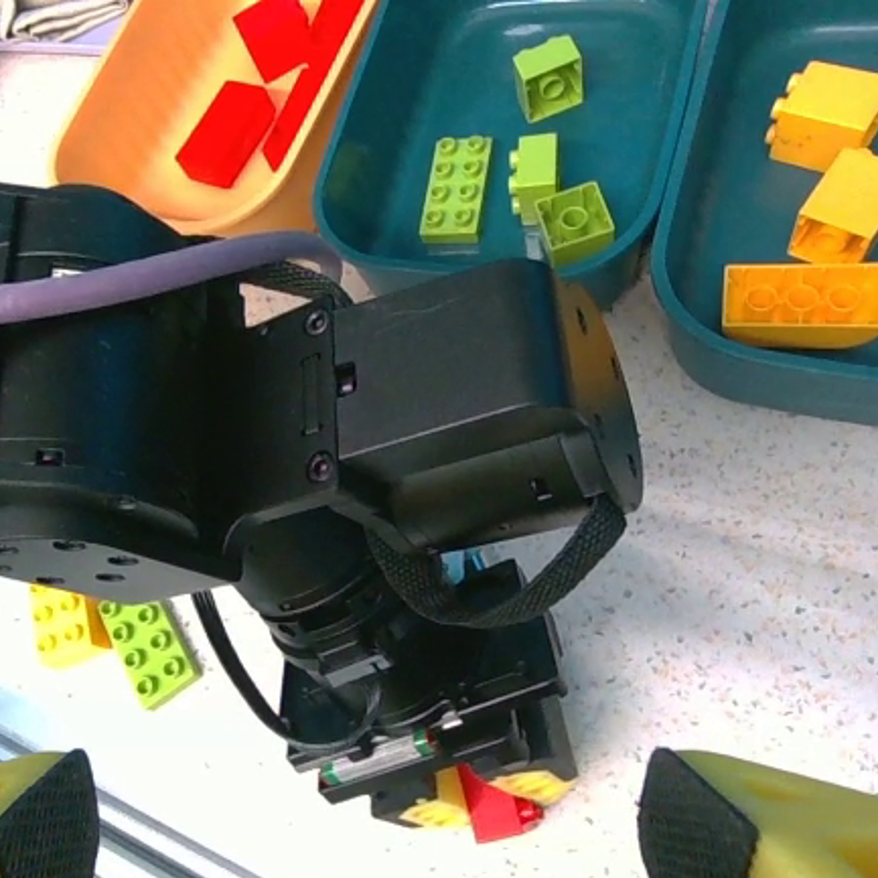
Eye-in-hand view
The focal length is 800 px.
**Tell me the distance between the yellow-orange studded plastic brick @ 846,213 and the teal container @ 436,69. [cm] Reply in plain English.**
The teal container @ 436,69 lies at a distance from the yellow-orange studded plastic brick @ 846,213 of about 25 cm.

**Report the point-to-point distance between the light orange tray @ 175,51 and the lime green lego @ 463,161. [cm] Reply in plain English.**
The lime green lego @ 463,161 lies at a distance from the light orange tray @ 175,51 of about 22 cm.

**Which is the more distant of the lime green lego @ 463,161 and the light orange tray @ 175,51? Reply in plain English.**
Between the lime green lego @ 463,161 and the light orange tray @ 175,51, the one lying at greater depth is the light orange tray.

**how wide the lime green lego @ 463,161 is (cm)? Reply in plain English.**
The physical width of the lime green lego @ 463,161 comes out to 3 cm.

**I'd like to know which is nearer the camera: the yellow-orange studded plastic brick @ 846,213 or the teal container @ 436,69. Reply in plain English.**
In this photo, of the yellow-orange studded plastic brick @ 846,213 and the teal container @ 436,69, the one closer to the camera is the yellow-orange studded plastic brick.

